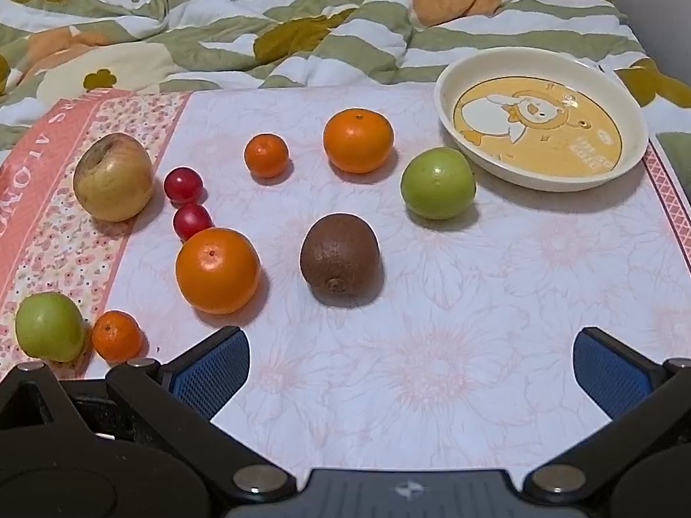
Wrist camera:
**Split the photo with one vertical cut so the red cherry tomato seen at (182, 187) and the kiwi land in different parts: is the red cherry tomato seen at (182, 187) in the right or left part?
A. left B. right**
A

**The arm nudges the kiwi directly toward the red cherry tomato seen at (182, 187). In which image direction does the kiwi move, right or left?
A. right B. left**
B

